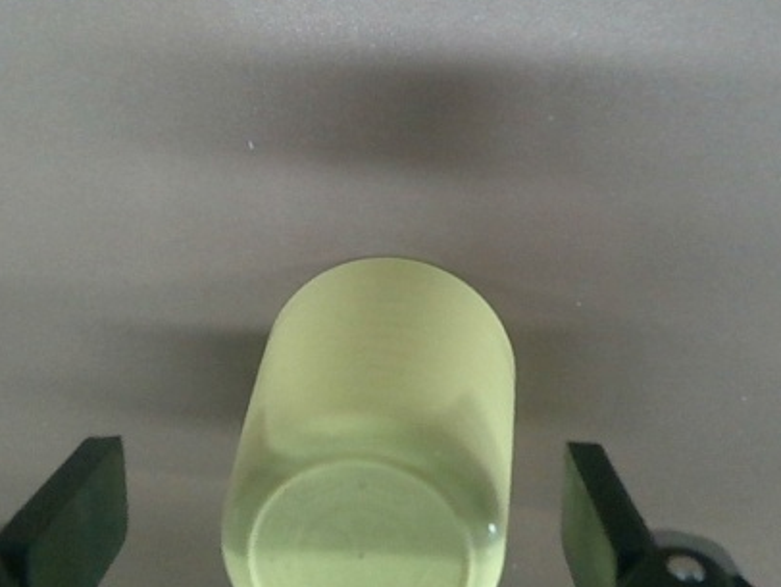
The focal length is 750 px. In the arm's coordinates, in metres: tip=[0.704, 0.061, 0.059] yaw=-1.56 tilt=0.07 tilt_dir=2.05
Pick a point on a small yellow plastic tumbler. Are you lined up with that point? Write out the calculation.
Small yellow plastic tumbler: at (364, 532)
Going straight down, the gripper lands at: (351, 460)
Error right in the image ≈ 0.005 m
Error up in the image ≈ -0.002 m
Image right, in the arm's axes = (cos(yaw), sin(yaw)) = (cos(-1.56), sin(-1.56)) = (0.011, -1.000)
Image up, in the arm's axes = (-sin(yaw), cos(yaw)) = (1.000, 0.011)
Move = error right · image right + error up · image up = 0.005 · (0.011, -1.000) + (-0.002) · (1.000, 0.011) = (-0.002, -0.005) m
Goal = tip + move = (0.704, 0.061) + (-0.002, -0.005) = (0.702, 0.056) m
Distance to move = √((-0.002)² + (-0.005)²) = 0.005 m
Lined up (within 0.02 m)? 0.005 < 0.02, so yes
